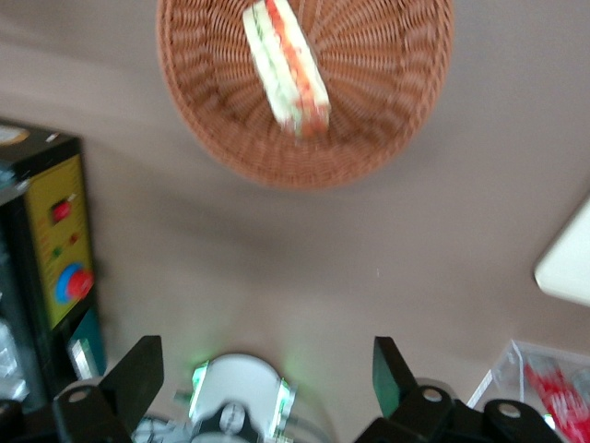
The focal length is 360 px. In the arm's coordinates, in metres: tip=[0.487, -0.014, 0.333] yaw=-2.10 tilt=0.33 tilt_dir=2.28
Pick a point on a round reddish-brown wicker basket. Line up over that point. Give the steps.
Round reddish-brown wicker basket: at (382, 51)
Going straight down, the gripper lands at: (313, 151)
Gap right in the picture ≈ 0.072 m
Gap up in the picture ≈ 0.112 m
Picture right, in the arm's axes = (cos(yaw), sin(yaw)) = (cos(-2.10), sin(-2.10)) = (-0.505, -0.863)
Picture up, in the arm's axes = (-sin(yaw), cos(yaw)) = (0.863, -0.505)
Move = gap right × picture right + gap up × picture up = 0.072 × (-0.505, -0.863) + 0.112 × (0.863, -0.505) = (0.060, -0.119) m
New position = tip + move = (0.487, -0.014) + (0.060, -0.119) = (0.547, -0.133) m
Length of the move = √(0.060² + (-0.119)²) = 0.133 m
Lined up before moving (within 0.02 m)? 0.133 ≥ 0.02, so no
